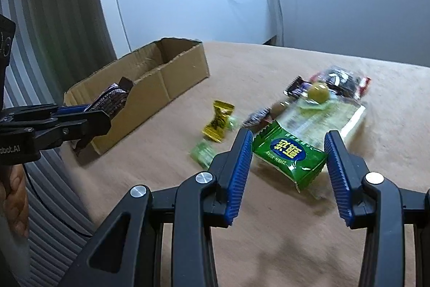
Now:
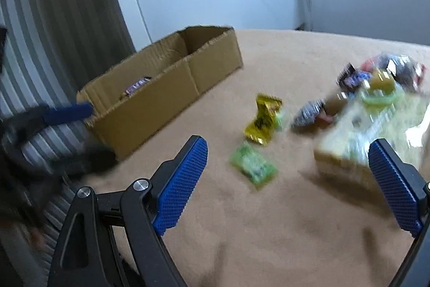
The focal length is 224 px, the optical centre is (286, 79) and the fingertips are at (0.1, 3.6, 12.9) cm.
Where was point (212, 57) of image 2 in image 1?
[181, 67]
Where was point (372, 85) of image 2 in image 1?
[309, 94]
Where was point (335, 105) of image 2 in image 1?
[277, 111]
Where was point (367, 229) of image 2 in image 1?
[294, 213]
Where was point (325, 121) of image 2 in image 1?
[268, 123]
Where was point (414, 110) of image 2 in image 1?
[340, 116]
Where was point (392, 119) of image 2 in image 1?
[317, 123]
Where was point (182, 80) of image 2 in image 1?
[155, 86]
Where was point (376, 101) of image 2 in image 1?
[309, 107]
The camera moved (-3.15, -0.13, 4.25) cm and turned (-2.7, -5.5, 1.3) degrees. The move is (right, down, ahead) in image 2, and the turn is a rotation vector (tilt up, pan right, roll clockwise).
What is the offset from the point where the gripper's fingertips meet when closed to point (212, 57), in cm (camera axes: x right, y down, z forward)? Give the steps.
Same point in image 1: (181, 67)
Lens distortion: too large to triangulate
Depth by eye ≈ 29.8 cm
Right of the camera ≈ -10.3 cm
Down from the camera ≈ -3.1 cm
From the fingertips = (right, down, depth) − fingertips = (-10.3, -3.1, 29.8) − (0.1, 3.6, 12.9) = (-10.4, -6.7, 16.9) cm
Between the fingers? no
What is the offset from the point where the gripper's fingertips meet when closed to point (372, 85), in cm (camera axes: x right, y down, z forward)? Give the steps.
Same point in image 1: (309, 94)
Lens distortion: too large to triangulate
Depth by eye ≈ 19.3 cm
Right of the camera ≈ 7.8 cm
Down from the camera ≈ 0.5 cm
From the fingertips = (right, down, depth) − fingertips = (7.8, 0.5, 19.3) − (0.1, 3.6, 12.9) = (7.7, -3.1, 6.4) cm
Between the fingers? no
